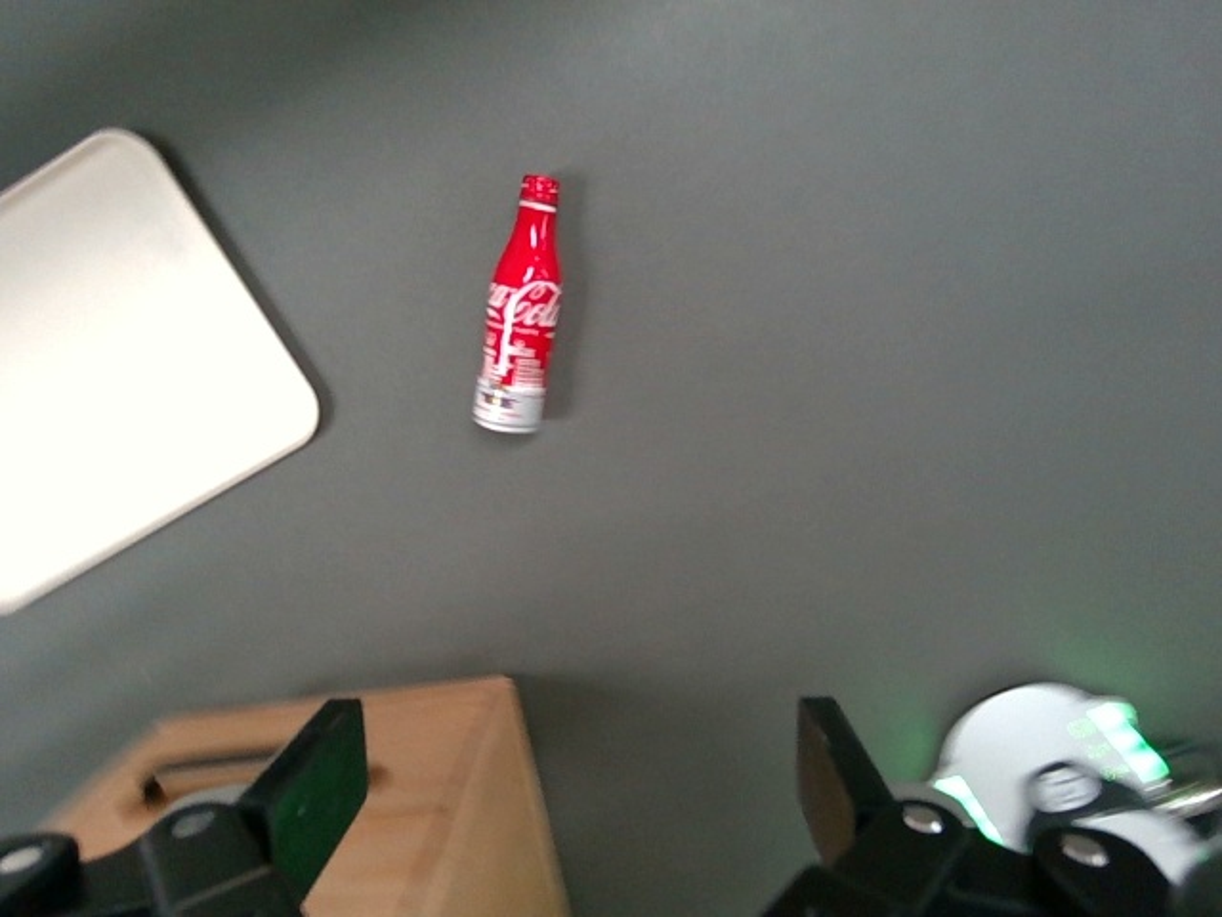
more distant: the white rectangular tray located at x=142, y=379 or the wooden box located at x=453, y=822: The white rectangular tray
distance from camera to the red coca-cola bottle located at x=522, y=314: 52.8cm
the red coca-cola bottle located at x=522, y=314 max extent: 18.4cm
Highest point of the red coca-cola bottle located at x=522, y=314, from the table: 5.4cm
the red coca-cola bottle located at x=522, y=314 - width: 5.0cm
